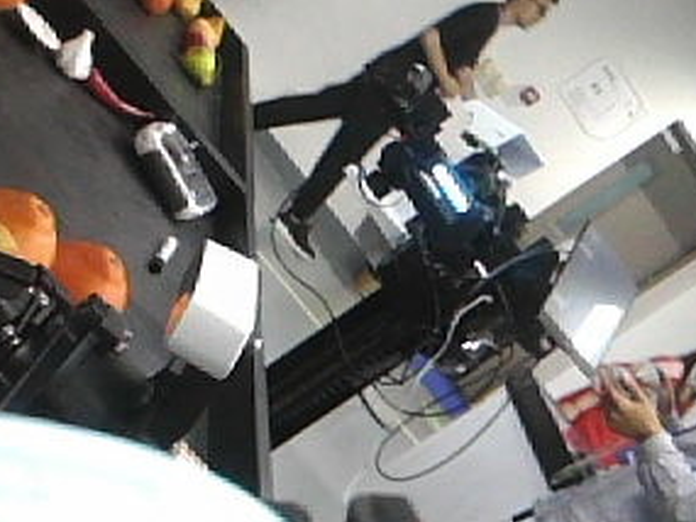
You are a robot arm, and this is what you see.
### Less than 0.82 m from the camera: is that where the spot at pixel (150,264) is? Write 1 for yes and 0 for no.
0

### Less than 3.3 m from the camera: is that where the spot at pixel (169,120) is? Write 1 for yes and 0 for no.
1

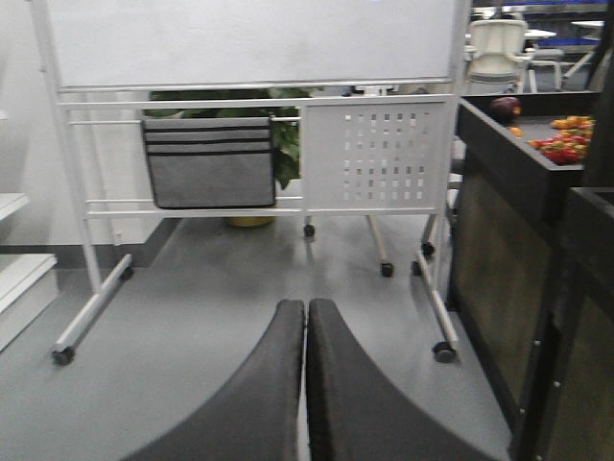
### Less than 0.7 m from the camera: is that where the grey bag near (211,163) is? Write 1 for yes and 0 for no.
0

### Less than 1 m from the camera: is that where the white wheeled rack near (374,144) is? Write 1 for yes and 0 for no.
0

